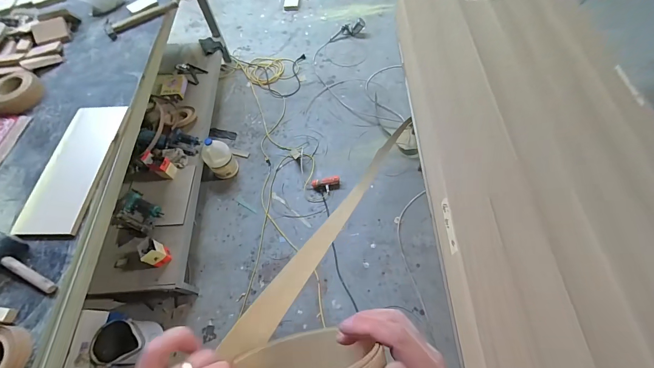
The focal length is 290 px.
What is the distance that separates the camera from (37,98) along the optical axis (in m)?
1.138

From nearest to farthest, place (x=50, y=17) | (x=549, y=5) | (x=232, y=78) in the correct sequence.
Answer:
1. (x=549, y=5)
2. (x=50, y=17)
3. (x=232, y=78)

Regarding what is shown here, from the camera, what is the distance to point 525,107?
1.016 meters

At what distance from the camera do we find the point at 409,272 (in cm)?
144.1

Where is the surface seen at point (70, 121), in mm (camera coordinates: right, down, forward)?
(-928, -227, 1045)

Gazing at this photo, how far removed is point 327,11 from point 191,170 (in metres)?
1.800

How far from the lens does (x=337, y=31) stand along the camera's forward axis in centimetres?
225.8

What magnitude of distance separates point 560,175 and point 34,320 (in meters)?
1.525

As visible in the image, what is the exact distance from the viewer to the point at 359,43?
7.140ft

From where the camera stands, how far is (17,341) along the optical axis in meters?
0.692

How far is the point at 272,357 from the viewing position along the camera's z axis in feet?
1.080

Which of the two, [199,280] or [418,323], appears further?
[199,280]

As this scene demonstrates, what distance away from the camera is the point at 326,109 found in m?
1.957

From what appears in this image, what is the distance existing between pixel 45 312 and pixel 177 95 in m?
1.345

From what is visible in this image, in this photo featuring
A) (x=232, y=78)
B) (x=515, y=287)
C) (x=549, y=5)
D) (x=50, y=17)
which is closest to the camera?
(x=515, y=287)

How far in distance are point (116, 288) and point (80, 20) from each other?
1.260m

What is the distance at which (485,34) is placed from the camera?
1.190 m

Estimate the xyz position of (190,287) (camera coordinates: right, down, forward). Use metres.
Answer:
(-0.631, 0.480, 1.339)

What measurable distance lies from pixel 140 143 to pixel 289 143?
811 millimetres

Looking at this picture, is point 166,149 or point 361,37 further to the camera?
point 361,37

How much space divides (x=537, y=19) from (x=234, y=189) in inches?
63.82

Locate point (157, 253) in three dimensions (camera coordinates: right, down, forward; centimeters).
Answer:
(-72.9, 29.9, 124.2)

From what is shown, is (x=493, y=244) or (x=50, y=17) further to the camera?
(x=50, y=17)
